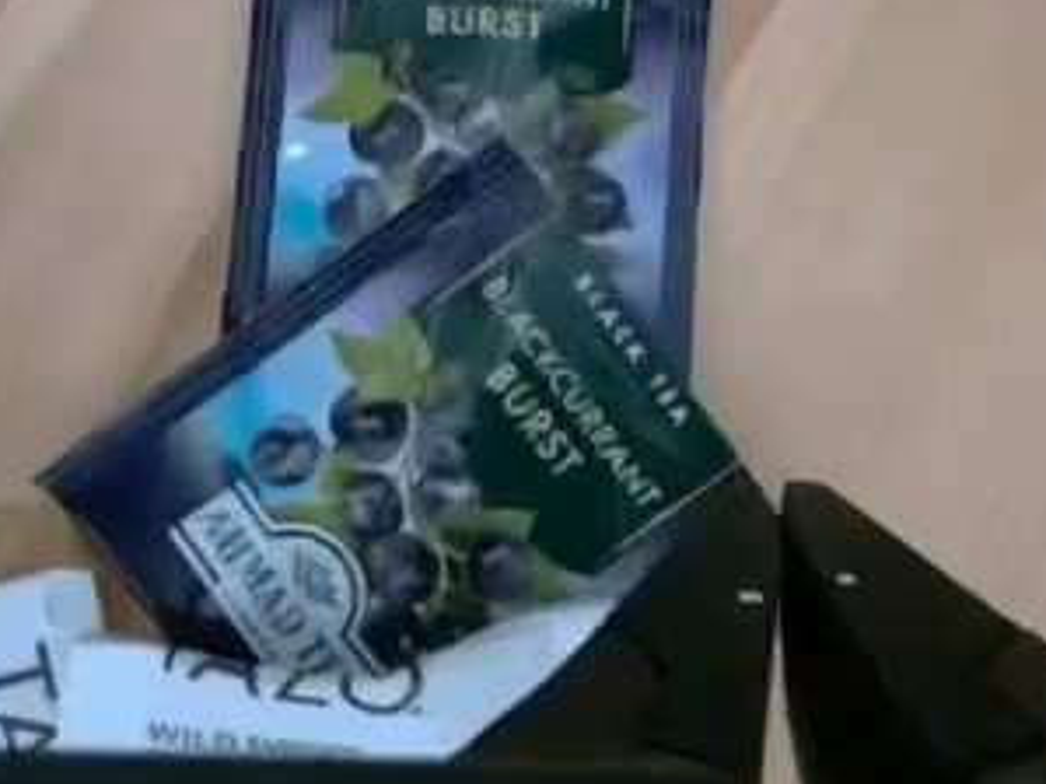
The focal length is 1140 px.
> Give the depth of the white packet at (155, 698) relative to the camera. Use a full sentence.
The white packet at (155, 698) sits 0.141 m from the camera.
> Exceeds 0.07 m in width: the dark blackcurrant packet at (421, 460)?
No.
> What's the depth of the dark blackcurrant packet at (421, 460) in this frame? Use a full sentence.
In camera coordinates, the dark blackcurrant packet at (421, 460) has a depth of 0.148 m.
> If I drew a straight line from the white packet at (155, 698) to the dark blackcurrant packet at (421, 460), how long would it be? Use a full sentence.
Taking depth into account, the white packet at (155, 698) and the dark blackcurrant packet at (421, 460) are 0.044 m apart.
